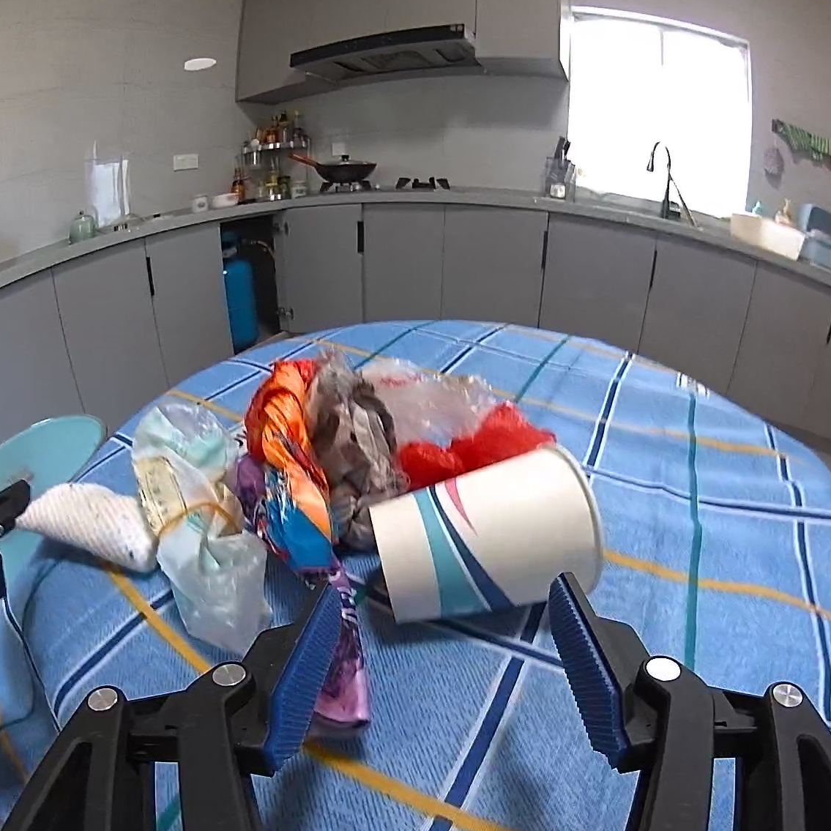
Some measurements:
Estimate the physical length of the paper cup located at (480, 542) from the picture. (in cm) 8.6
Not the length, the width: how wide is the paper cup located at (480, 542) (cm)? 5.8
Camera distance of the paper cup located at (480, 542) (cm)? 16.8
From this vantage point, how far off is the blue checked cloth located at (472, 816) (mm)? 112
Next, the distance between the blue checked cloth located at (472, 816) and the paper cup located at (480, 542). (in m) 0.100
